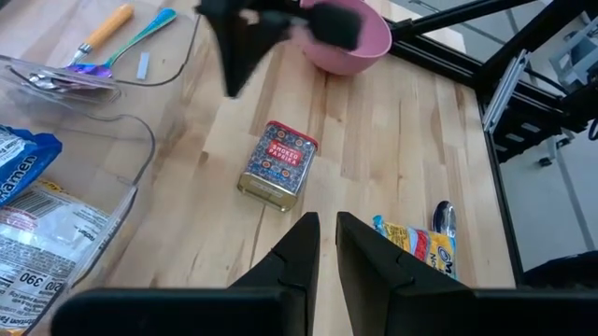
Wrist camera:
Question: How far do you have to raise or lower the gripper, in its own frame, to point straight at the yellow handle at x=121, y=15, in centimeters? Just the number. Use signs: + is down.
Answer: -11.4

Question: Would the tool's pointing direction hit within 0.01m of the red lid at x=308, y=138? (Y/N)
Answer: N

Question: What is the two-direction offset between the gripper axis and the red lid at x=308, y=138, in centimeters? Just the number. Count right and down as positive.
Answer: (-0.3, 2.9)

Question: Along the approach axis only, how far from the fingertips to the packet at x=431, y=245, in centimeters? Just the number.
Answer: 20.4

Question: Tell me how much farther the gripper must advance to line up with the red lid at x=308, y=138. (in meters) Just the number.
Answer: 0.246

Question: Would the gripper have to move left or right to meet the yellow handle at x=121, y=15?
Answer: left

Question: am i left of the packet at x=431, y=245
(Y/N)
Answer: Y

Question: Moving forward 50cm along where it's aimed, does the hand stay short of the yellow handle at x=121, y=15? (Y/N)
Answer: N

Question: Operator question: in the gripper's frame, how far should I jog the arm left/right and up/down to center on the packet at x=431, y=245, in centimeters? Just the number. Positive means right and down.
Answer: (14.0, 14.6)

